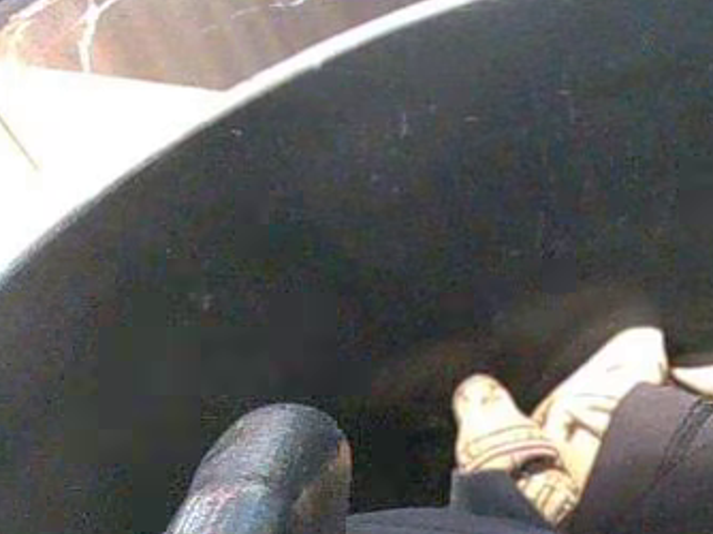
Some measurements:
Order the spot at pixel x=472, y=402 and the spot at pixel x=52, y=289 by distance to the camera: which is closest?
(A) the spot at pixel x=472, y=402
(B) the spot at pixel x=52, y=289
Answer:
(B) the spot at pixel x=52, y=289
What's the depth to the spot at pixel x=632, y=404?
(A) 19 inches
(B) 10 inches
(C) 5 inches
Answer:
(B) 10 inches
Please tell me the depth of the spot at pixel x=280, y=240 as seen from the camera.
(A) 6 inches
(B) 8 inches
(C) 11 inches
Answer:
(C) 11 inches
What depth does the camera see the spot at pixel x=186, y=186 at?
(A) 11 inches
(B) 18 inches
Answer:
(A) 11 inches
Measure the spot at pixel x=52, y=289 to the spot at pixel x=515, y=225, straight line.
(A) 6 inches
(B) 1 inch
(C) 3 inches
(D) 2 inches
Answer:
(A) 6 inches
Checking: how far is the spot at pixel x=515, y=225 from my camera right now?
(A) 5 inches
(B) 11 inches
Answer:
(B) 11 inches
